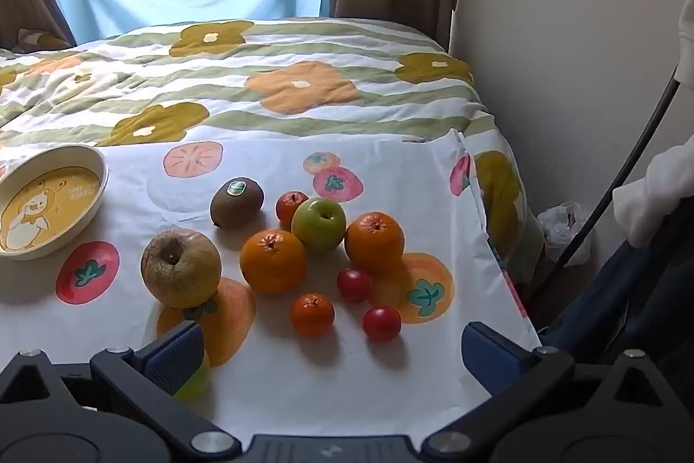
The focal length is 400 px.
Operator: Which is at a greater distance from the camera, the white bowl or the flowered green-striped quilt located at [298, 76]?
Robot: The flowered green-striped quilt is further.
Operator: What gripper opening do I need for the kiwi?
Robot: 6.2 cm, roughly.
